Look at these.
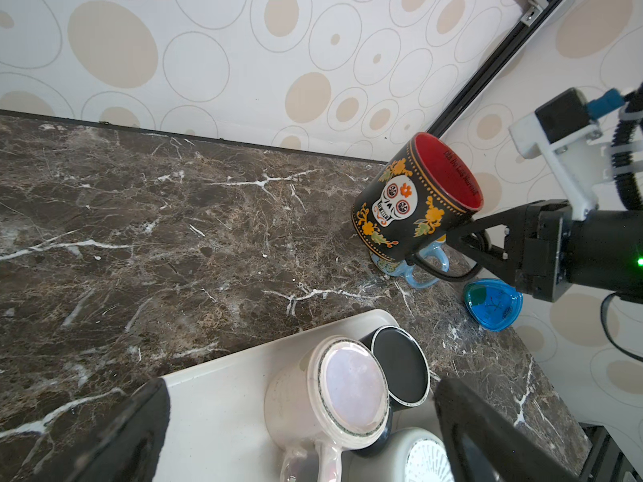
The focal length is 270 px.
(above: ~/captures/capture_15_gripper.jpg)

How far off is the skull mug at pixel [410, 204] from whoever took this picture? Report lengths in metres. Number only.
0.286
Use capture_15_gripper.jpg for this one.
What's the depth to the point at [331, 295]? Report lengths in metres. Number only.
0.434
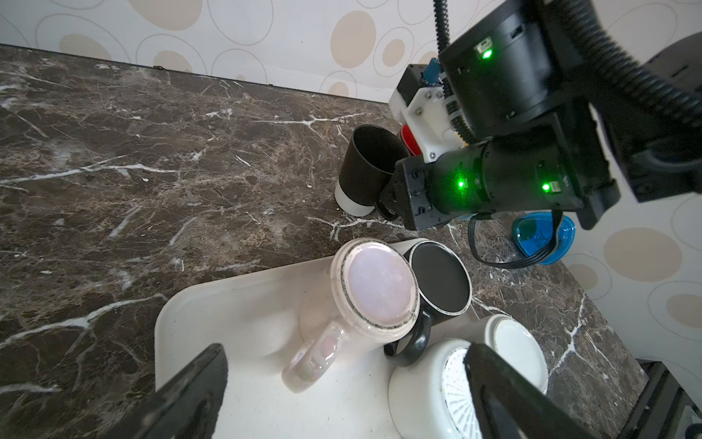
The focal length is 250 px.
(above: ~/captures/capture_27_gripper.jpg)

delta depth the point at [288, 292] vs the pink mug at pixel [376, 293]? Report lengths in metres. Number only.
0.090
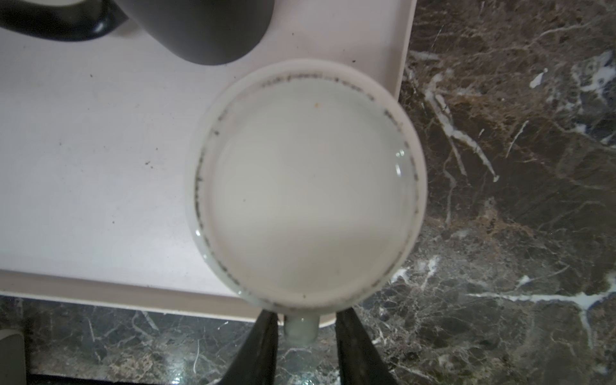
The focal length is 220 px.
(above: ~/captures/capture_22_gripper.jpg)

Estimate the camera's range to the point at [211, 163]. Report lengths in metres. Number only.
0.064
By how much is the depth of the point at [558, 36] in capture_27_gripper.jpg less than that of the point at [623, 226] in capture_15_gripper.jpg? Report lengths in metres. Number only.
0.077
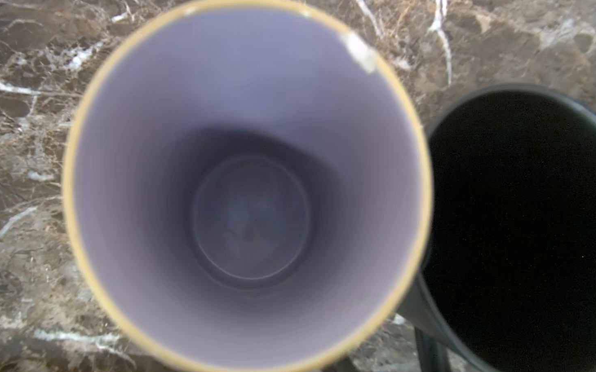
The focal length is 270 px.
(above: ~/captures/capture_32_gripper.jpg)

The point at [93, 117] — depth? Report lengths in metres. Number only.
0.060
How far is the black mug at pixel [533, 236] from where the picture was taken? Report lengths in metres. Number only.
0.126
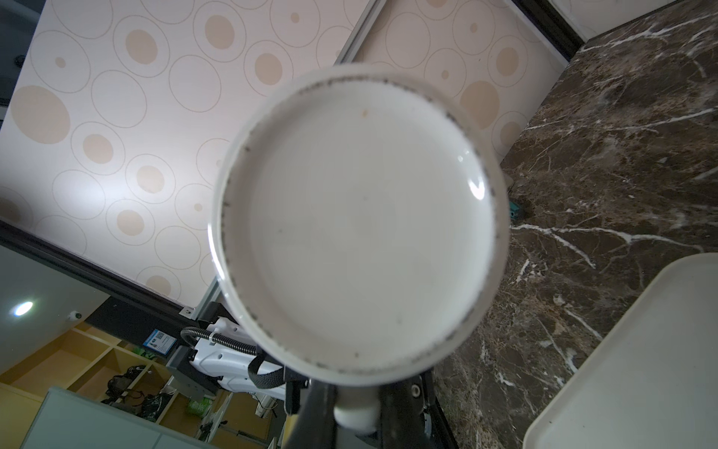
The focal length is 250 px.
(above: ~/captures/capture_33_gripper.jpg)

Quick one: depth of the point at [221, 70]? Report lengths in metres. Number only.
0.536
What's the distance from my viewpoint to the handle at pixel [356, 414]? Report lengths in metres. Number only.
0.071
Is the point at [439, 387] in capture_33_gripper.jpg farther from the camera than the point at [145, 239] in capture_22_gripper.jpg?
yes
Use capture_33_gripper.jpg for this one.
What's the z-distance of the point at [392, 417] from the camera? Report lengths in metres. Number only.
0.064
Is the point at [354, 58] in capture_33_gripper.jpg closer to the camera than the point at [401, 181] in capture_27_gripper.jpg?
no
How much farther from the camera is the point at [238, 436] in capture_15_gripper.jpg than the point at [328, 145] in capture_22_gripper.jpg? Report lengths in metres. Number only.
0.206
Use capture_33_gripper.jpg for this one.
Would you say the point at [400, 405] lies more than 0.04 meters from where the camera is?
yes
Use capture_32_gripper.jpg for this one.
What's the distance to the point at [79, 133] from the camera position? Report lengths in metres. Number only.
0.057
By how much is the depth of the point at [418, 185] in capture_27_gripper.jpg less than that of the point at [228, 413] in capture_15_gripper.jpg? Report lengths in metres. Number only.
0.045
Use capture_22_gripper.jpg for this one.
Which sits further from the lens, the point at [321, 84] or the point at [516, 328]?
point at [516, 328]
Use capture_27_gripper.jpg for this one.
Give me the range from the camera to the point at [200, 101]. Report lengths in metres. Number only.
0.399
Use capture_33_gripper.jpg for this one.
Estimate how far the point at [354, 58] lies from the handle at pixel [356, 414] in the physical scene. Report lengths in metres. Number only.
0.632
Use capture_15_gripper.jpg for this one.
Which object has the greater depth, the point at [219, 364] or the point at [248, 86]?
point at [248, 86]
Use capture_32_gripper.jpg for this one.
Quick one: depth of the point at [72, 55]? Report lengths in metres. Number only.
0.175
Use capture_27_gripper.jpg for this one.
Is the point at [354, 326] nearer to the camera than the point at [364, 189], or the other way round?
point at [354, 326]
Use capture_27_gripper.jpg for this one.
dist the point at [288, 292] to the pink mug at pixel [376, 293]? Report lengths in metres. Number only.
0.131
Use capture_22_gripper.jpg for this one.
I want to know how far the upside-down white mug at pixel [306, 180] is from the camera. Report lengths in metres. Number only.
0.066
